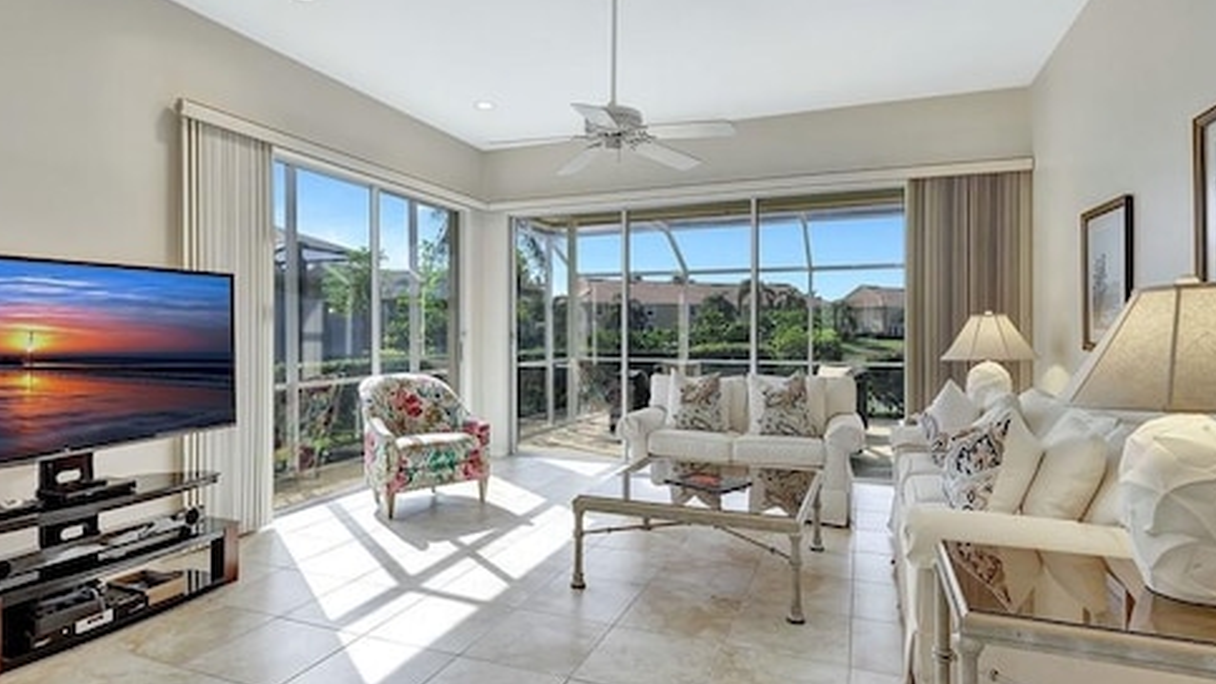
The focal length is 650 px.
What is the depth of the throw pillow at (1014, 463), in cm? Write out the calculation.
Endpoints: (1020, 415), (994, 512)
Real size ~ 36.0 cm
Size in pixels = sqrt((1020 - 994)**2 + (512 - 415)**2) = 100 px
Depth = focal length * real size / size in pixels = 650 * 36.0 / 100 = 234.0 cm
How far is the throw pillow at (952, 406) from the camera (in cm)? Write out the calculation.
Endpoints: (938, 391), (970, 425)
Real size ~ 25.2 cm
Size in pixels = sqrt((970 - 938)**2 + (425 - 391)**2) = 47 px
Depth = focal length * real size / size in pixels = 650 * 25.2 / 47 = 348.5 cm
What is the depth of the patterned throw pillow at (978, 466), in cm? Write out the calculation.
Endpoints: (982, 415), (961, 509)
Real size ~ 36.1 cm
Size in pixels = sqrt((982 - 961)**2 + (509 - 415)**2) = 96 px
Depth = focal length * real size / size in pixels = 650 * 36.1 / 96 = 244.4 cm
